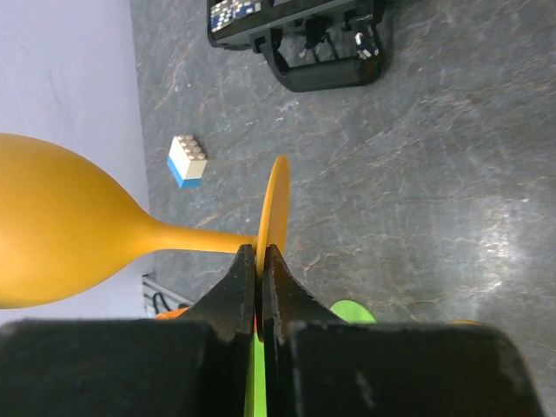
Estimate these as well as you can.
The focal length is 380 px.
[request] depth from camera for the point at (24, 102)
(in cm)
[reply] 72.2 cm
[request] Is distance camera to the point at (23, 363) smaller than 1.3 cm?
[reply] nope
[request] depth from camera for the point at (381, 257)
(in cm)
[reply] 35.9 cm
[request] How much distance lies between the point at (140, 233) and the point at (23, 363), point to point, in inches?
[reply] 5.0 in
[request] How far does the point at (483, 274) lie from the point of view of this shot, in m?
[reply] 0.289 m
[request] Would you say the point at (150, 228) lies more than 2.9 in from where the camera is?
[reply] yep
